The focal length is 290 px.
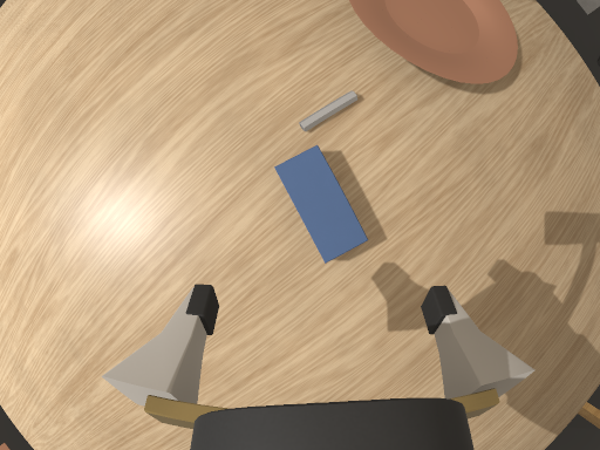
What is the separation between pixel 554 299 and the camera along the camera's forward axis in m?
0.20

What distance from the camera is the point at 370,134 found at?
0.20 m

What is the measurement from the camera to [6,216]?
8.16 inches

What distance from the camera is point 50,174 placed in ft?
0.68

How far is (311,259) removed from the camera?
204 millimetres

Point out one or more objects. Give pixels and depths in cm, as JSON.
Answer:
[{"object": "block", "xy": [321, 203], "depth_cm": 18.4}, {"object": "plate", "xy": [445, 35], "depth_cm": 19.6}]

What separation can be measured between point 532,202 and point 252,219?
0.807ft

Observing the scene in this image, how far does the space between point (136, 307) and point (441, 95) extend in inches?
12.11

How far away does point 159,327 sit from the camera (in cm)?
20.6

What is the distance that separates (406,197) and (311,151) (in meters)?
0.08

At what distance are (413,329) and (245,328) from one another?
0.13 metres

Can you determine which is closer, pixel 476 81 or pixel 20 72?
pixel 476 81

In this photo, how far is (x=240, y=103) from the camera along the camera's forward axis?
0.20 m

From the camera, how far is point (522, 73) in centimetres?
20.0

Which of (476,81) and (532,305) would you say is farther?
(532,305)

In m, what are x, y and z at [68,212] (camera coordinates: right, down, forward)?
(-0.214, -0.011, 0.206)

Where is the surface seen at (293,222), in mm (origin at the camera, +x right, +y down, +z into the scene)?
(-5, -2, 204)
